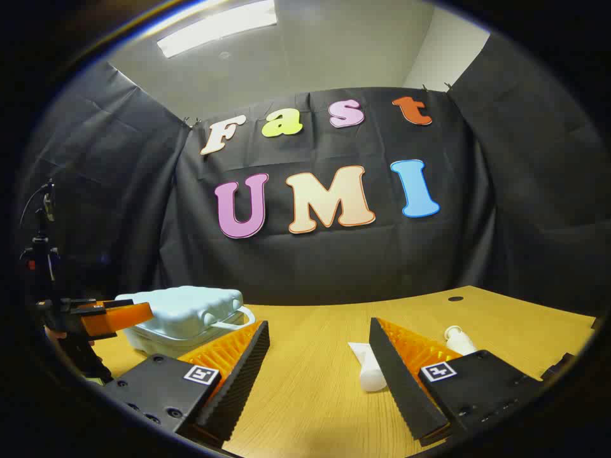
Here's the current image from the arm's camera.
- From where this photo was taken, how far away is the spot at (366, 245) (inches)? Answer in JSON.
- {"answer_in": 33.1}
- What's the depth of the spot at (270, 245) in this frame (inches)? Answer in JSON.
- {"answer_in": 36.5}
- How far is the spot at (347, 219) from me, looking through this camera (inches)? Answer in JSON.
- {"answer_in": 34.9}
